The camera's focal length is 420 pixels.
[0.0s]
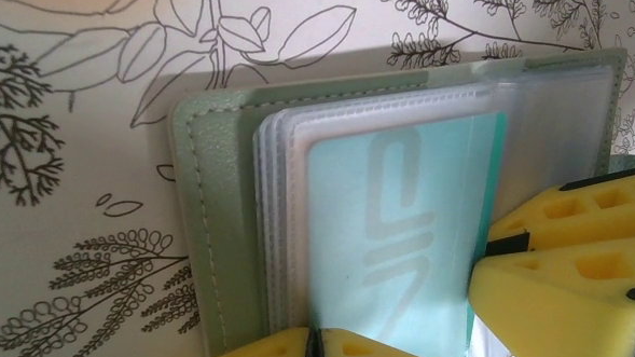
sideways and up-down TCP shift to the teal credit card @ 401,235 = 0.020 m to the right and 0.019 m up.
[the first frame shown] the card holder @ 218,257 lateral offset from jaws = 0.019 m to the left.
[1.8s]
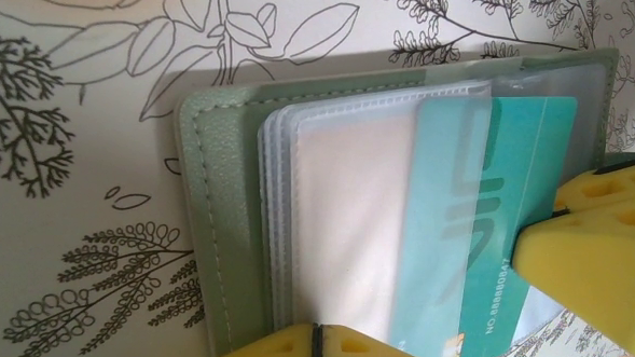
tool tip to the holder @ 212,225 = 0.037 m.
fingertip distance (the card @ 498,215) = 0.063 m.
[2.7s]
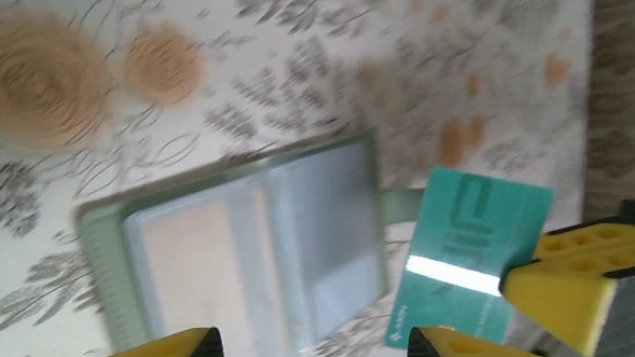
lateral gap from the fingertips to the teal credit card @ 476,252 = 0.070 m to the right.
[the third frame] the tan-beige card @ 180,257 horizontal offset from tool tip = 0.052 m to the left.
